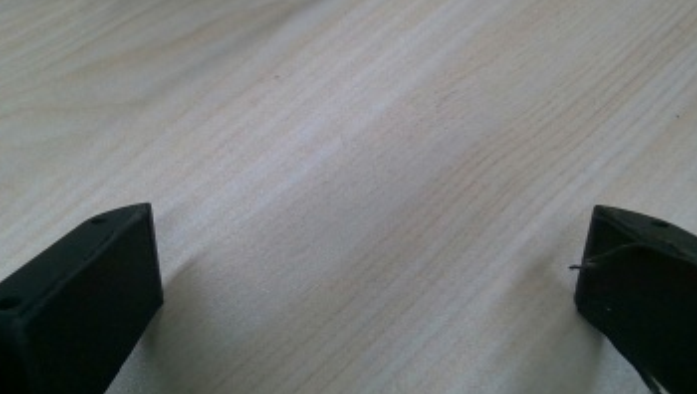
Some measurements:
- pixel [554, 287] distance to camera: 10 cm
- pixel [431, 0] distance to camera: 14 cm
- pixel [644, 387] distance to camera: 9 cm
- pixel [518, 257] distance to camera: 10 cm
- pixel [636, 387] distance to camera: 9 cm
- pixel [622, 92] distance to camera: 13 cm
